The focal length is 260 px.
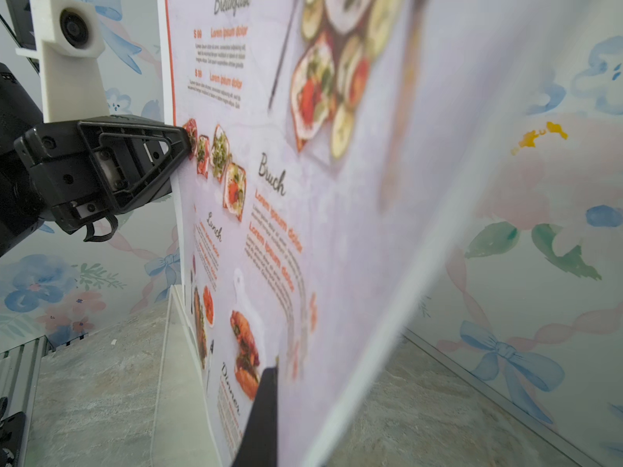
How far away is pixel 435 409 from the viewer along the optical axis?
19.26 inches

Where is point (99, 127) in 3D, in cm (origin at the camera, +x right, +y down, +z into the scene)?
(-15.0, -7.0, 17.0)

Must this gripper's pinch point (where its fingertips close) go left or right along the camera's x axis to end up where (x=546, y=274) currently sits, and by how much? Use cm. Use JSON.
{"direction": "right", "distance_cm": 35.6}

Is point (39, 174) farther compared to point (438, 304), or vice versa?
point (438, 304)

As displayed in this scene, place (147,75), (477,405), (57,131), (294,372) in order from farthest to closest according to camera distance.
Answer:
(147,75)
(477,405)
(57,131)
(294,372)

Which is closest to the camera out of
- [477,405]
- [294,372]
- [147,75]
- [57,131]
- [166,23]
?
[294,372]

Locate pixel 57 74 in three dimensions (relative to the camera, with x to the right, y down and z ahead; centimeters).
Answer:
(-18.0, -10.5, 16.7)

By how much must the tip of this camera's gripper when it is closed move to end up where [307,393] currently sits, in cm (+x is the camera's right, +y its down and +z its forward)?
(0.7, 0.4, 0.2)

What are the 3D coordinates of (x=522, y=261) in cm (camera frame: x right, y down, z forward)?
(32.7, 4.1, 44.5)

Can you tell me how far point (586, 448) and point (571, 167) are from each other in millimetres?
412

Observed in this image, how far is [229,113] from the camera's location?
12.7 centimetres

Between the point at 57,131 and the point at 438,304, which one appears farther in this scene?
the point at 438,304

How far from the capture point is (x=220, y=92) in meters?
0.132

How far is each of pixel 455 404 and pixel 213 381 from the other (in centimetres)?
49.6

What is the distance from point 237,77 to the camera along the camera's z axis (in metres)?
0.117

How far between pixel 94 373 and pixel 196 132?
0.643m

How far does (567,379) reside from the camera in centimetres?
44.7

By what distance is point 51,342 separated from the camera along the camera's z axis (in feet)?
2.026

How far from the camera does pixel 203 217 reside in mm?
172

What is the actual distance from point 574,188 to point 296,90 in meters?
0.449

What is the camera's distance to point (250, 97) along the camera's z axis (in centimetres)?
11.0

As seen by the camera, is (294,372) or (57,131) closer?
(294,372)

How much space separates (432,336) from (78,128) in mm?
683

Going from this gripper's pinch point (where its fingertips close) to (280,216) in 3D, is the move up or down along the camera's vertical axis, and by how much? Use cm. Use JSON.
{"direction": "up", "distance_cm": 5.7}

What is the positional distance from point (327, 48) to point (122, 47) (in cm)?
69.9

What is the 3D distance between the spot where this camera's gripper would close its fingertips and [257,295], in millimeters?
42

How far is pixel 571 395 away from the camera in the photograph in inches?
17.75
